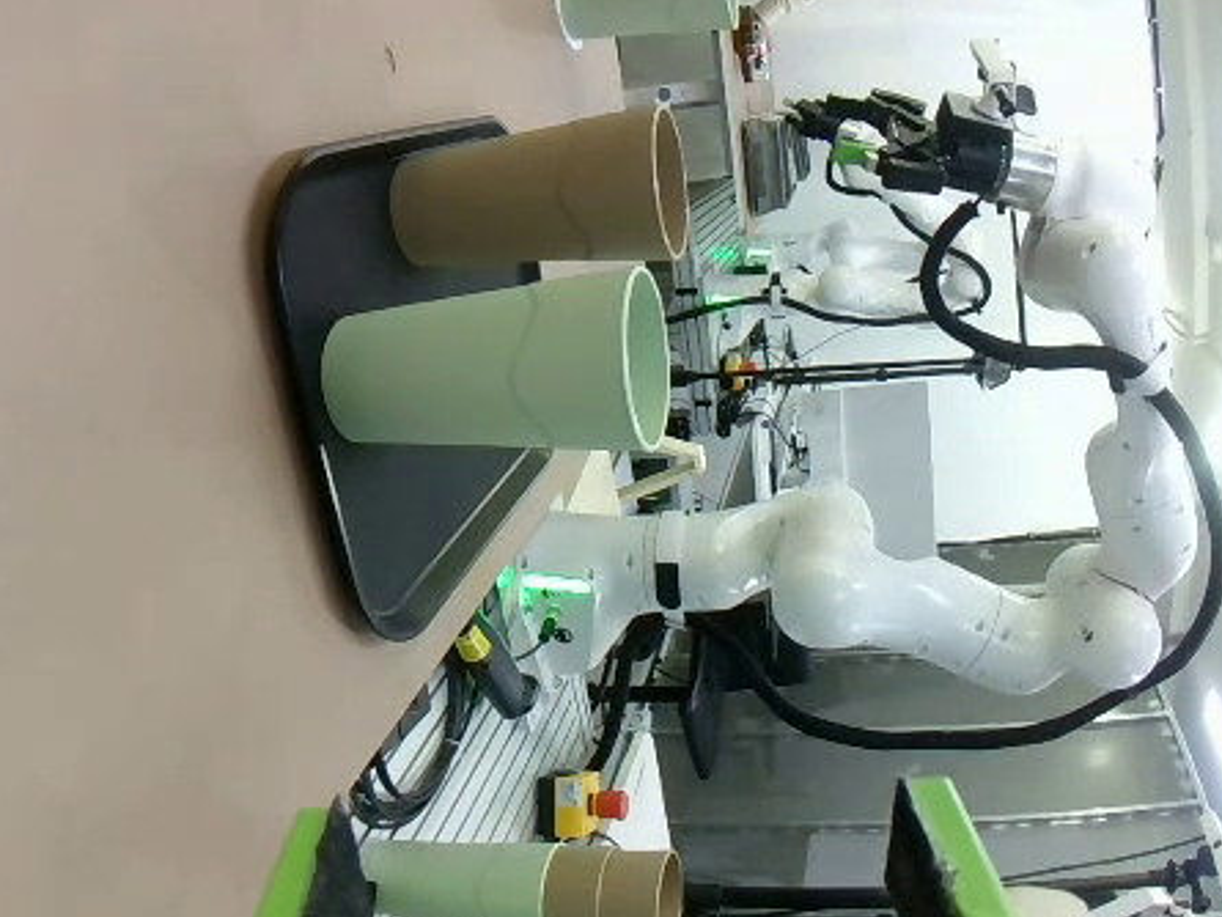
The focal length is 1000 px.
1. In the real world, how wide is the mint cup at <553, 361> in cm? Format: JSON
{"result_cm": 6.9}
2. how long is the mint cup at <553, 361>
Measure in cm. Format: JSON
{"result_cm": 16.6}
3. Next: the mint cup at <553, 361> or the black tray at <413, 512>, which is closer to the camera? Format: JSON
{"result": "mint cup"}
